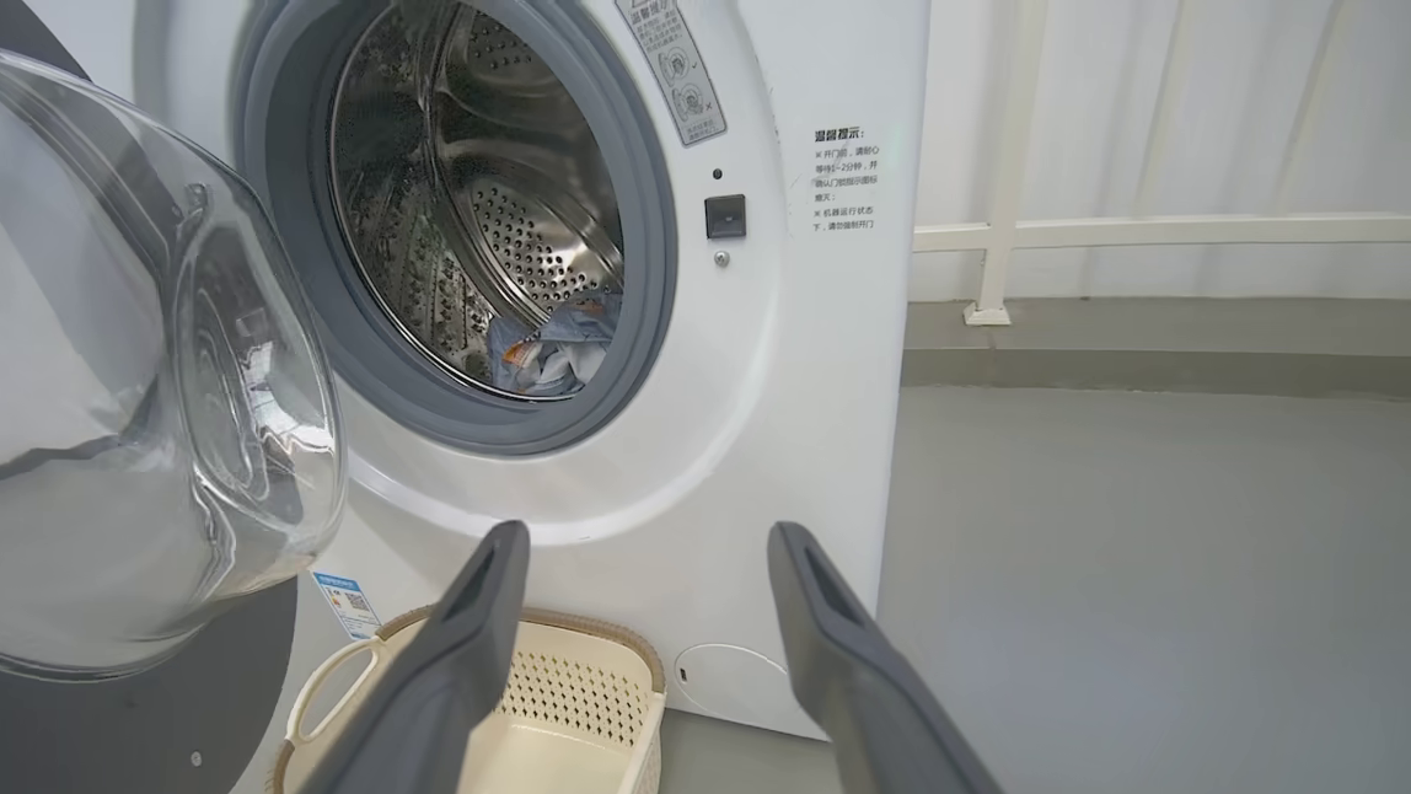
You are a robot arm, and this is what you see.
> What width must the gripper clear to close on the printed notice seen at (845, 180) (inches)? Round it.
1 in
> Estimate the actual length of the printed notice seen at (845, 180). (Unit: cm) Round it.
4 cm
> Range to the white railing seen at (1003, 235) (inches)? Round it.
34 in
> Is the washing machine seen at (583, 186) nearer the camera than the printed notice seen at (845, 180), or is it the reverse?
The printed notice
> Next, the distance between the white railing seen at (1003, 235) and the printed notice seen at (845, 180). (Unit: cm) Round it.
75 cm
